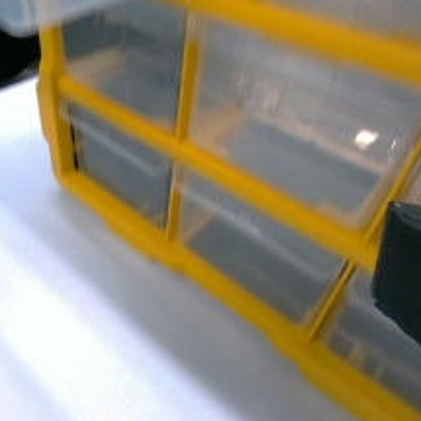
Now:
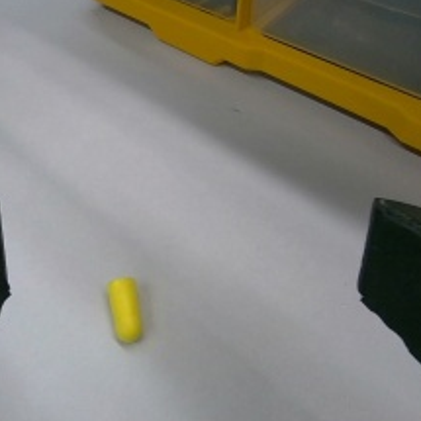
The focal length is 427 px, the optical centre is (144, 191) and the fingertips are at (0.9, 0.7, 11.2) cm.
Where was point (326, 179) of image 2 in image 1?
[225, 376]
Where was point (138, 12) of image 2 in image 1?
[94, 207]
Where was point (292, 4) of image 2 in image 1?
[203, 227]
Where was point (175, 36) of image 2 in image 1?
[121, 232]
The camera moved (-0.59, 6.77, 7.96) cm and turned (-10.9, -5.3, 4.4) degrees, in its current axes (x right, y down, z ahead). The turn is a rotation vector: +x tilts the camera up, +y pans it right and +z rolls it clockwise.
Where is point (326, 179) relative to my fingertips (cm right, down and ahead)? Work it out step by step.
In image 1: (225, 376)
Lens distortion: small
Without the rotation = (225, 376) rotated by (10.9, 5.3, -4.4) degrees = (271, 281)
Shift in y = 281 - 179 = 102 px
Pixels from centre = 281 - 191 = 90 px
Depth = (focal length * move down - pixels from centre * move ahead) / shift = (427 * 6.77 - 90 * 7.96) / 102 = (2890.79 - 716.4) / 102 = 2174.39 / 102 = 21.3 cm
Right of the camera = (x - centre x) * depth / focal length = (326 - 144) * 21.3 / 427 = 9.1 cm
Down from the camera = (y - centre y) * depth / focal length = (179 - 191) * 21.3 / 427 = -0.6 cm
From the fingertips = (right, down, depth) - fingertips = (9.1, -0.6, 21.3) - (0.9, 0.7, 11.2) = (8.2, -1.3, 10.1) cm
Would the fingertips close on that exact spot? no
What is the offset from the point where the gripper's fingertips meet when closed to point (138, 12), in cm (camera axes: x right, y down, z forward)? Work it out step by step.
In image 1: (94, 207)
Lens distortion: small
Without the rotation = (94, 207) rotated by (10.9, 5.3, -4.4) degrees = (132, 128)
Shift in y = 128 - 12 = 116 px
Pixels from centre = 128 - 191 = -63 px
Depth = (focal length * move down - pixels from centre * move ahead) / shift = (427 * 6.77 - (-63) * 7.96) / 116 = (2890.79 - (-501.48)) / 116 = 3392.27 / 116 = 29.2 cm
Right of the camera = (x - centre x) * depth / focal length = (138 - 144) * 29.2 / 427 = -0.4 cm
Down from the camera = (y - centre y) * depth / focal length = (12 - 191) * 29.2 / 427 = -12.2 cm
From the fingertips = (right, down, depth) - fingertips = (-0.4, -12.2, 29.2) - (0.9, 0.7, 11.2) = (-1.3, -12.9, 18.0) cm
Would the fingertips close on that exact spot? no
